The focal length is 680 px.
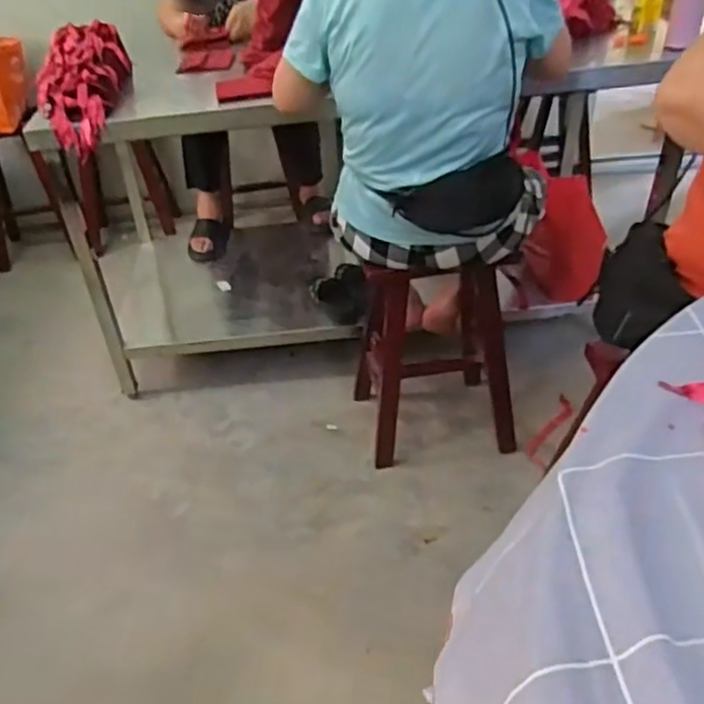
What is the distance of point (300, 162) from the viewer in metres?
2.463

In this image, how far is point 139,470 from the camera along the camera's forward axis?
1.760 metres

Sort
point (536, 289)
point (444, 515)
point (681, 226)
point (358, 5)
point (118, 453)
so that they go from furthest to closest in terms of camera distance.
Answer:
1. point (536, 289)
2. point (118, 453)
3. point (444, 515)
4. point (358, 5)
5. point (681, 226)

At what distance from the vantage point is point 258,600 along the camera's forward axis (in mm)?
1479

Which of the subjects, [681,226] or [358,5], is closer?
[681,226]

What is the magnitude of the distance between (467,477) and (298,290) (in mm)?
1205

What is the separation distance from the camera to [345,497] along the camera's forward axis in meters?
1.650

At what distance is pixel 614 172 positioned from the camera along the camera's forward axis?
267.9 cm

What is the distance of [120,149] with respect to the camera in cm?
229.8

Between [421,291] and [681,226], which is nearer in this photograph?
[681,226]

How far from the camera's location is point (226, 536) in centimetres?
159.7

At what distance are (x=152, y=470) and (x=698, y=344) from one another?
142.4 centimetres

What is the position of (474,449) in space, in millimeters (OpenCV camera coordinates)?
(313, 253, 1764)

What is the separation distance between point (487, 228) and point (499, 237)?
53mm

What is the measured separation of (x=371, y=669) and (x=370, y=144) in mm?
1019

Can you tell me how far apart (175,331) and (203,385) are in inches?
31.08

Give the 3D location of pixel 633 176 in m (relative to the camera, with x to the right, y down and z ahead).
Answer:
(1.008, -0.625, 2.609)

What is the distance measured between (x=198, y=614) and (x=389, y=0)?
49.69 inches

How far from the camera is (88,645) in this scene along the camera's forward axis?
1.400 m

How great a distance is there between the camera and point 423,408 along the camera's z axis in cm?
197.9

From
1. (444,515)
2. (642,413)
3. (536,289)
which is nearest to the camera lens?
(642,413)

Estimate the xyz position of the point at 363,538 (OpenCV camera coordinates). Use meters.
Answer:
(0.026, 0.431, 1.545)

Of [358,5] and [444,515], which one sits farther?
[444,515]
